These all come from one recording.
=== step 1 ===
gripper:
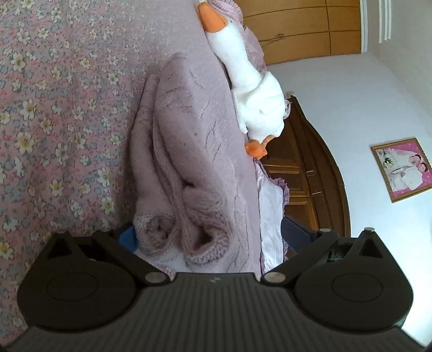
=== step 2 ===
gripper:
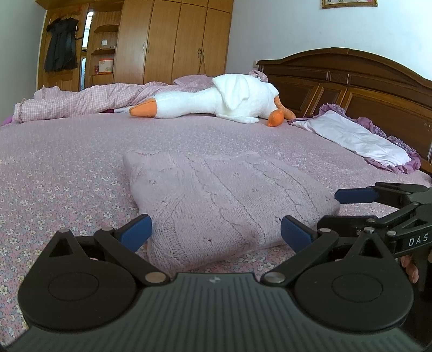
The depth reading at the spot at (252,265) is 17.6 cm.
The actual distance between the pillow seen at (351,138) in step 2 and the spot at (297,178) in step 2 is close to 82.2 cm.
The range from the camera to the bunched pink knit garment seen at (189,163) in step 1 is 13.2 cm.
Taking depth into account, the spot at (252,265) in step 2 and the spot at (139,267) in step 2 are 13.8 cm apart.
